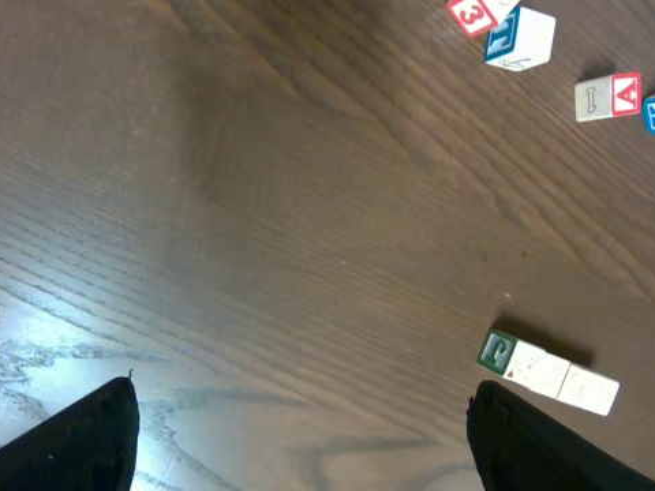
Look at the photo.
What side-to-side motion aligns the claw with the blocks at (547, 371)? A rough figure will do.
Right: 18 cm
Give the along-axis distance from the fingertip plane to the blocks at (547, 371). A rough figure will do.
About 18 cm
